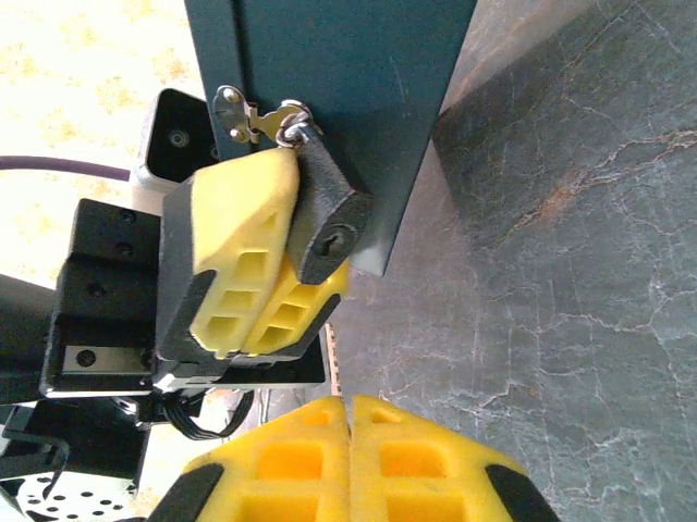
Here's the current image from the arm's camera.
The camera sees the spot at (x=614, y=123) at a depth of 14.5 cm.
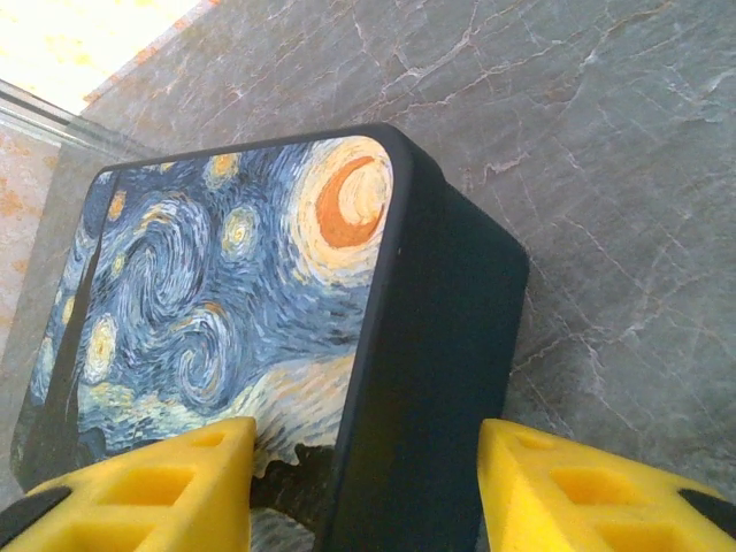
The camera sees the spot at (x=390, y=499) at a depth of 8.8 cm.
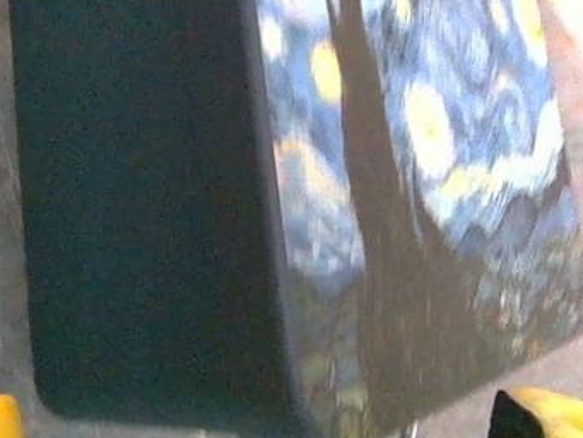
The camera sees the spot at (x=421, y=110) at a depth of 15.3 cm.
